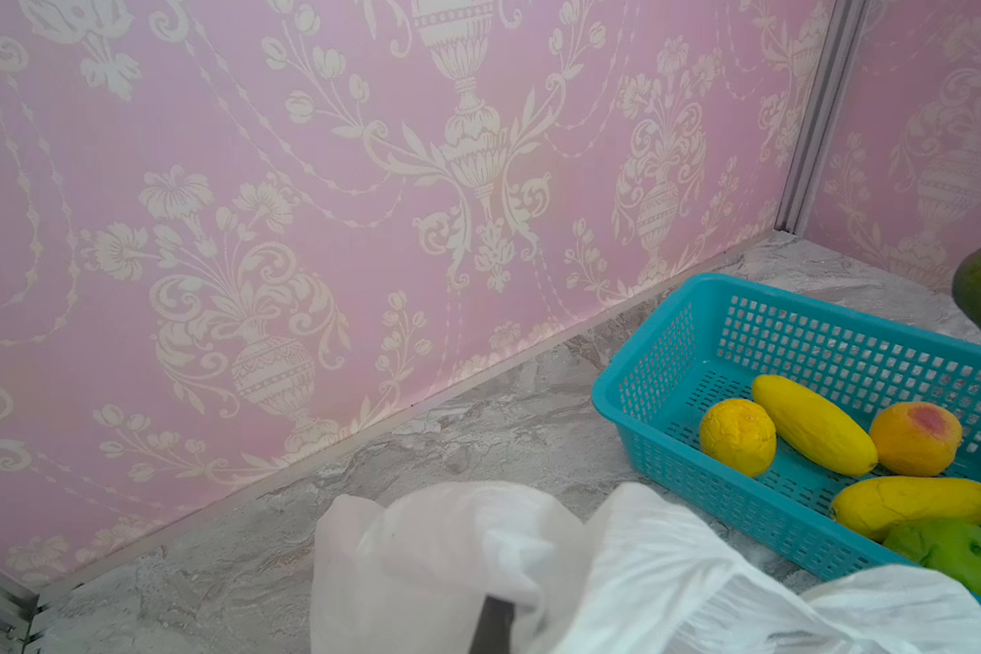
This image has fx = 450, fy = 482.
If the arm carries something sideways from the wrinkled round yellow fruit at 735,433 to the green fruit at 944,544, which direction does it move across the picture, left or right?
Right.
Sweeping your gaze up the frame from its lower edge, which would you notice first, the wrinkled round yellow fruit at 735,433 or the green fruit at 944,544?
The green fruit.
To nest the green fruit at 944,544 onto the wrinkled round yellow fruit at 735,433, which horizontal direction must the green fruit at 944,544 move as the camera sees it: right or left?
Left.
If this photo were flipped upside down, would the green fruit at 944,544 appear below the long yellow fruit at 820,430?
No.
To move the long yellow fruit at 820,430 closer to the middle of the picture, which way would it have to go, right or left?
Left.
